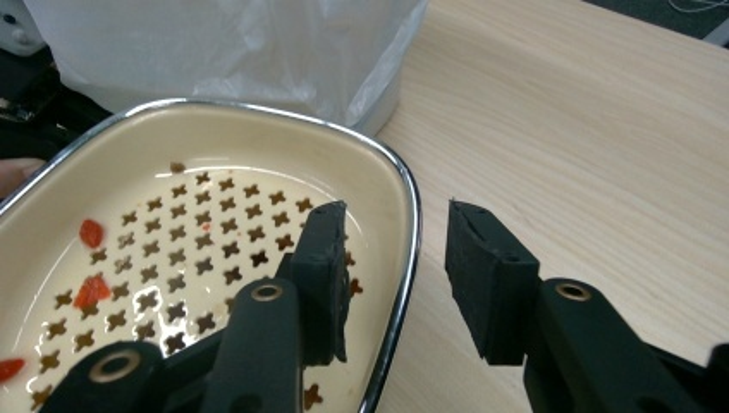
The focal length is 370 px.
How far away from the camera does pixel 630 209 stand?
266 mm

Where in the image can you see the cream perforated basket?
[214, 172]

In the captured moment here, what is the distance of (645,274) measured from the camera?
238 millimetres

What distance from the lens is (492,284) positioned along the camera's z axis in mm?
75

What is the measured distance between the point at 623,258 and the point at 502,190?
0.089 metres

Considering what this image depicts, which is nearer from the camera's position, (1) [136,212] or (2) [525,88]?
(1) [136,212]

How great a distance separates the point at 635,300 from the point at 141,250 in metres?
0.272

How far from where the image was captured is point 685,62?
1.174 ft

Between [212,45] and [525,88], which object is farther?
[525,88]

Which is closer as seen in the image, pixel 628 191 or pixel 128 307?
pixel 128 307

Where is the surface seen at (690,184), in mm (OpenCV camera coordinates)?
(244, -17, 276)

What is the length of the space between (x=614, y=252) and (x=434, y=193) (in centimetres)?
12.6

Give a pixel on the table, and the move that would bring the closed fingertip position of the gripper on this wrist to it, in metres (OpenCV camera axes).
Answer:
(602, 129), offset (0.193, -0.073, 0.199)

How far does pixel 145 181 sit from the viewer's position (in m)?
0.168

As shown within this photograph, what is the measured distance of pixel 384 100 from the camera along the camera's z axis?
29.4 centimetres

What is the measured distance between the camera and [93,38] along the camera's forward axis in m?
0.150

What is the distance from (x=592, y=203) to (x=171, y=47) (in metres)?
0.281

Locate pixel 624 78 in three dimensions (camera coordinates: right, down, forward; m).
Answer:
(0.247, -0.122, 0.348)

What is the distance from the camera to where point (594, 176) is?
28.4 cm
